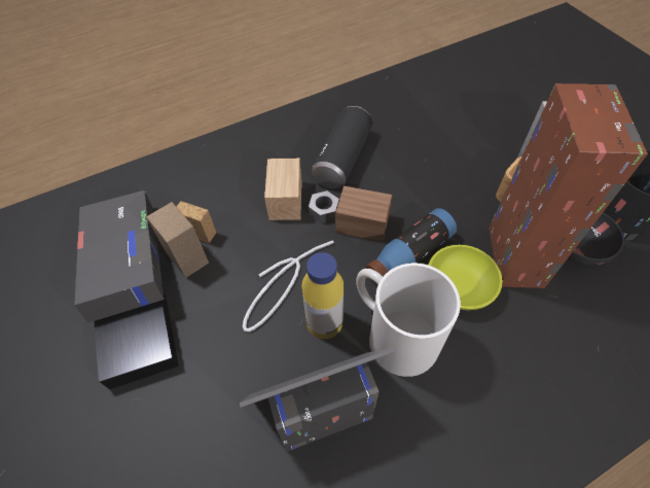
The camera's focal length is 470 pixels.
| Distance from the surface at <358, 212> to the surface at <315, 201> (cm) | 7.6 |
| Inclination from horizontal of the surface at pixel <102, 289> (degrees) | 11 |
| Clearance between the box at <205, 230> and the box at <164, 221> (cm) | 0.4 |
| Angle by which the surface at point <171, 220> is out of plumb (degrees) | 90 |
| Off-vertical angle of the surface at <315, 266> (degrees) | 90 |
